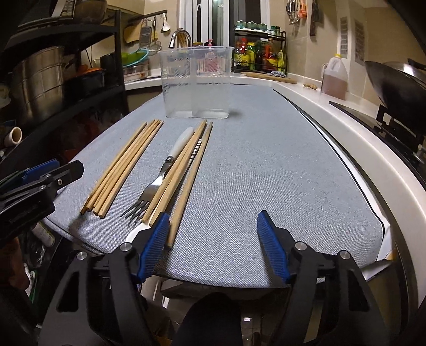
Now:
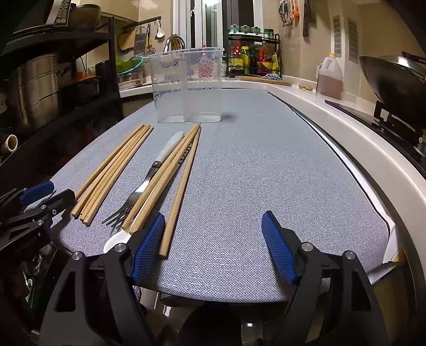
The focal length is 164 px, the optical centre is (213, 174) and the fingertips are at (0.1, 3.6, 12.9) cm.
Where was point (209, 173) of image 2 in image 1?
[220, 169]
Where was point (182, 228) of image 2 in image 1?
[198, 221]
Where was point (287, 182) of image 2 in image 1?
[292, 181]
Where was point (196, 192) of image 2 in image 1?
[209, 186]
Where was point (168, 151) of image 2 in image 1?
[180, 147]
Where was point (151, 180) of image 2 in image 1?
[166, 175]
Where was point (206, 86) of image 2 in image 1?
[213, 81]
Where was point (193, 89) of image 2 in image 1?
[201, 84]
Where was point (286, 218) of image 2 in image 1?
[291, 213]
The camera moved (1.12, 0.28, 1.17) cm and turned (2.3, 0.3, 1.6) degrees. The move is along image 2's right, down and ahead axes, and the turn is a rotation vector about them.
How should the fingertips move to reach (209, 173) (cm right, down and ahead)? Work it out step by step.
In image 1: (220, 169)
Lens distortion: small
With the camera's turn undone = (220, 169) rotated by (-2.3, -0.3, -1.6) degrees = (219, 175)
Parallax in x = 219 − 209 = 10 px
Pixels from centre = 219 − 213 = 6 px
Depth = (focal length × move right − pixels from centre × move ahead) ÷ parallax = (164 × 1.12 − 6 × 1.17) ÷ 10 = (183.68 − 7.02) ÷ 10 = 176.66 ÷ 10 = 17.7 cm
Right of the camera = (x − centre x) × depth ÷ focal length = (209 − 213) × 17.7 ÷ 164 = -0.4 cm
Down from the camera = (y − centre y) × depth ÷ focal length = (173 − 174) × 17.7 ÷ 164 = -0.1 cm
Offset = (right, down, depth) − fingertips = (-0.4, -0.1, 17.7) − (0.1, 3.6, 12.9) = (-0.5, -3.7, 4.8) cm
Would closing now pinch that exact spot? no
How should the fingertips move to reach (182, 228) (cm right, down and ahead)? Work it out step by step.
In image 1: (198, 221)
Lens distortion: small
With the camera's turn undone = (198, 221) rotated by (-2.3, -0.3, -1.6) degrees = (198, 229)
Parallax in x = 198 − 182 = 16 px
Pixels from centre = 198 − 213 = -15 px
Depth = (focal length × move right − pixels from centre × move ahead) ÷ parallax = (164 × 1.12 − (-15) × 1.17) ÷ 16 = (183.68 − (-17.55)) ÷ 16 = 201.23 ÷ 16 = 12.6 cm
Right of the camera ≈ -2.5 cm
Down from the camera ≈ 4.4 cm
Offset = (right, down, depth) − fingertips = (-2.5, 4.4, 12.6) − (0.1, 3.6, 12.9) = (-2.6, 0.8, -0.3) cm
Would closing now pinch that exact spot? maybe
